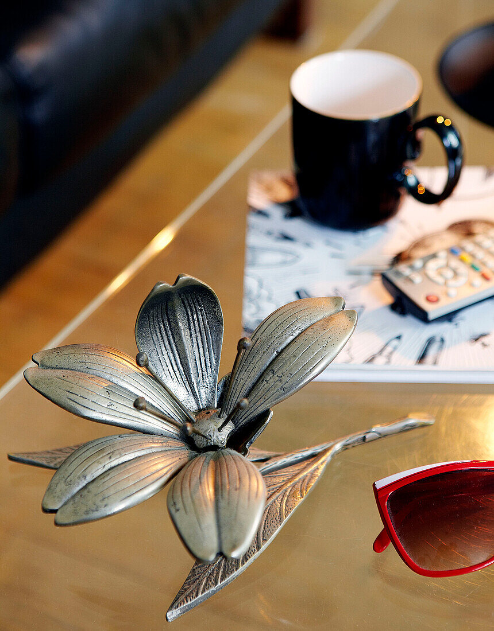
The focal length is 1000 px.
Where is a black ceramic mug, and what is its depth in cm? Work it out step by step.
Location: (362, 138)
Endpoints: (350, 50), (373, 225)
Apparent size = sqrt((373 - 350)^2 + (225 - 50)^2) = 177 px
True size ≈ 10.0 cm
Distance from the camera = focal length * true size / apparent size = 1000 * 10.0 / 177 = 56.5 cm
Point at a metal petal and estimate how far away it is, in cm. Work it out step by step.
Location: (112, 373)
Endpoints: (39, 351), (188, 417)
Apparent size = sqrt((188 - 39)^2 + (417 - 351)^2) = 163 px
True size ≈ 7.0 cm
Distance from the camera = focal length * true size / apparent size = 1000 * 7.0 / 163 = 42.9 cm
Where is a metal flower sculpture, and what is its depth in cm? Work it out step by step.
Location: (193, 423)
Endpoints: (45, 496), (354, 326)
Apparent size = sqrt((354 - 45)^2 + (496 - 326)^2) = 353 px
True size ≈ 15.2 cm
Distance from the camera = focal length * true size / apparent size = 1000 * 15.2 / 353 = 43.1 cm
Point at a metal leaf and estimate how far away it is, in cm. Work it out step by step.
Location: (280, 505)
Endpoints: (166, 614), (422, 414)
Apparent size = sqrt((422 - 166)^2 + (614 - 414)^2) = 325 px
True size ≈ 14.5 cm
Distance from the camera = focal length * true size / apparent size = 1000 * 14.5 / 325 = 44.6 cm
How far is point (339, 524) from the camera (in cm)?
46.7
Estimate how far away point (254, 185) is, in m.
0.641
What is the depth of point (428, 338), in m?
0.526
